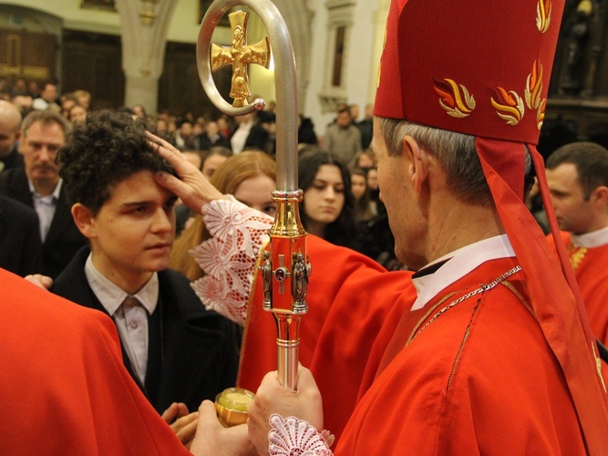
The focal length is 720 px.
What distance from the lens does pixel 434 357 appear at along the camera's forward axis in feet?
4.05

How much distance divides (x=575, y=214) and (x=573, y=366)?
104 inches

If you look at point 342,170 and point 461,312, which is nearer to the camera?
point 461,312

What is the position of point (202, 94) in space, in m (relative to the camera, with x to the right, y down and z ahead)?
(-2.80, -3.70, 19.93)

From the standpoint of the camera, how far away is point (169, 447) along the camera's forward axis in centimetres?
125

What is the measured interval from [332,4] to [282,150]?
42.7 ft

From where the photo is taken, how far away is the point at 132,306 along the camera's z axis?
7.11 feet

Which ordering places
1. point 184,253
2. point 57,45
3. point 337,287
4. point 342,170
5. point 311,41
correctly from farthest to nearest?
1. point 57,45
2. point 311,41
3. point 342,170
4. point 184,253
5. point 337,287

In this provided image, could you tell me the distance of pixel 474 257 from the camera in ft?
4.65

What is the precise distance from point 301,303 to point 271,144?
920 cm

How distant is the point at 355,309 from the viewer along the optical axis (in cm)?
203

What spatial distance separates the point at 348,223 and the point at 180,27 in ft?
55.1

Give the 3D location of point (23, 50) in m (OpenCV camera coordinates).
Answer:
(-7.37, -4.66, 18.95)

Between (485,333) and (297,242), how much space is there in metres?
0.43

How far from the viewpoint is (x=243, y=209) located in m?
2.27

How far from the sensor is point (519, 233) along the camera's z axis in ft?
4.29

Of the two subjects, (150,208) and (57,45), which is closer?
(150,208)

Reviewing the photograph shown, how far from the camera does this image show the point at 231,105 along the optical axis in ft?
5.04

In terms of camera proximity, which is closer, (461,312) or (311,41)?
(461,312)

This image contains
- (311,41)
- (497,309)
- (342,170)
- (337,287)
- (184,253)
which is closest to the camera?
(497,309)

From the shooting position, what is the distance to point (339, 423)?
1.99m

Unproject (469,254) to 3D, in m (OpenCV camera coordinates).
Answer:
(0.33, 0.05, 1.42)

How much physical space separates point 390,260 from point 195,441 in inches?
107
